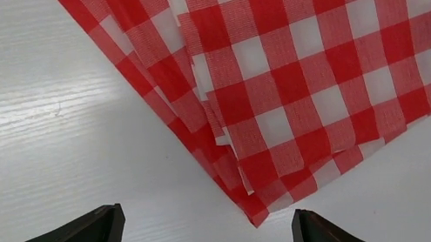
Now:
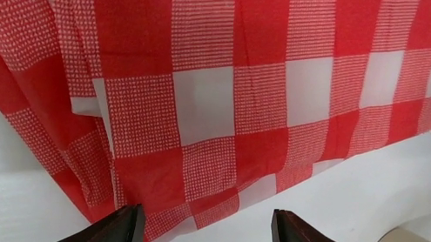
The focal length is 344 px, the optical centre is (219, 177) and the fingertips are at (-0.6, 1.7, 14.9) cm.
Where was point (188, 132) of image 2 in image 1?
[270, 142]
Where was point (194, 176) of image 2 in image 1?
[279, 163]
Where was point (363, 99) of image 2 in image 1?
[372, 100]
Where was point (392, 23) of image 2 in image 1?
[369, 54]
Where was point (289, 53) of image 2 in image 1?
[310, 90]
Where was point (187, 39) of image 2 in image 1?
[257, 100]
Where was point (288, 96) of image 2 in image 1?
[318, 111]
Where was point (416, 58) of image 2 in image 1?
[400, 66]
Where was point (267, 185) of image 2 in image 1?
[331, 168]
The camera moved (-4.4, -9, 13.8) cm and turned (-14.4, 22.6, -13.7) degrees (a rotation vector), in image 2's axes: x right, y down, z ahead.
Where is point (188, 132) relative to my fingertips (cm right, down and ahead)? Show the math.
Same point in image 1: (270, 142)
Lens distortion: small
Corrected for the turn = (270, 142) rotated by (14.4, -22.6, 13.7) degrees = (150, 46)
Disparity in y = 46 − 132 = -86 px
Pixels from centre = 46 − 177 = -131 px
Depth = (focal length × move down − pixels from centre × move ahead) ÷ disparity = (344 × (-9) − (-131) × 13.8) ÷ (-86) = (-3096 − (-1807.8)) ÷ (-86) = -1288.2 ÷ (-86) = 15.0 cm
Right of the camera = (x − centre x) × depth ÷ focal length = (188 − 219) × 15.0 ÷ 344 = -1.4 cm
Down from the camera = (y − centre y) × depth ÷ focal length = (132 − 177) × 15.0 ÷ 344 = -2.0 cm
Offset = (right, down, depth) − fingertips = (-1.4, -2.0, 15.0) − (-0.6, 1.7, 14.9) = (-0.8, -3.7, 0.1) cm
If I closed now, would that point be between the fingertips? no
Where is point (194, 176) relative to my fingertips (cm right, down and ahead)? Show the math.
Same point in image 1: (279, 163)
Lens distortion: small
Corrected for the turn = (279, 163) rotated by (14.4, -22.6, 13.7) degrees = (154, 72)
Disparity in y = 72 − 176 = -104 px
Pixels from centre = 72 − 177 = -105 px
Depth = (focal length × move down − pixels from centre × move ahead) ÷ disparity = (344 × (-9) − (-105) × 13.8) ÷ (-104) = (-3096 − (-1449)) ÷ (-104) = -1647 ÷ (-104) = 15.8 cm
Right of the camera = (x − centre x) × depth ÷ focal length = (194 − 219) × 15.8 ÷ 344 = -1.1 cm
Down from the camera = (y − centre y) × depth ÷ focal length = (176 − 177) × 15.8 ÷ 344 = 0.0 cm
Offset = (right, down, depth) − fingertips = (-1.1, 0.0, 15.8) − (-0.6, 1.7, 14.9) = (-0.5, -1.7, 0.9) cm
If I closed now, would that point be between the fingertips? no
